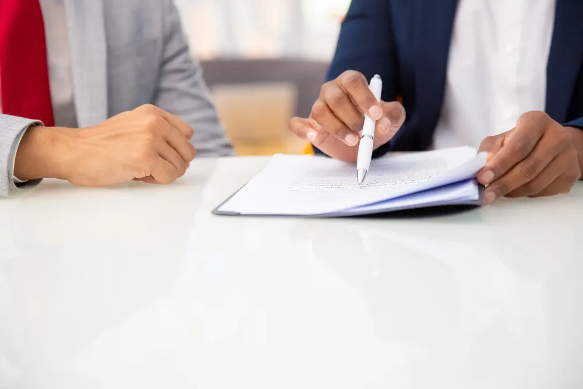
**Is the document page at (341, 182) or is point (271, 302) the farther one from the camera?**
document page at (341, 182)

**does the camera sit more than 40 centimetres from the white pen at (368, 135)
True or false?**
True.

**What's the z-distance of point (39, 103) from the camera, in cm?**
109.6

**Give the depth of point (439, 296) relative to the camera. Report lengths in cm.**
50.5

